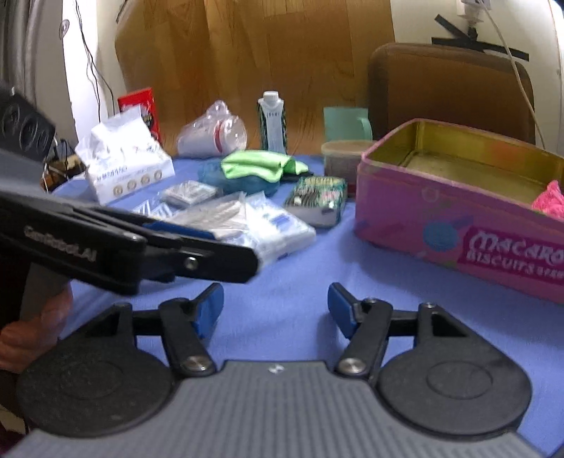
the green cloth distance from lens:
32 centimetres
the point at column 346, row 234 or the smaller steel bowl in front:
not in this picture
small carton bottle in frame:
YES
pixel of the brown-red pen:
not in this picture
